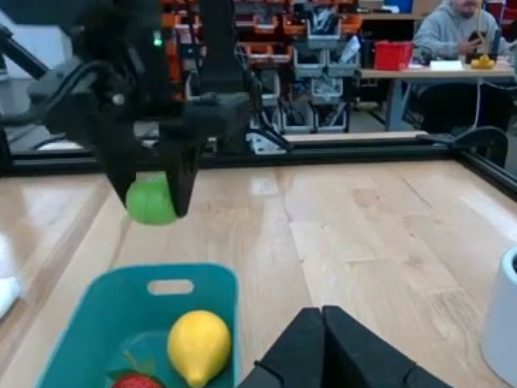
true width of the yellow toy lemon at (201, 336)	0.044 m
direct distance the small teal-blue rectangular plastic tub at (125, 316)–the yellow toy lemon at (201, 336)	0.078 m
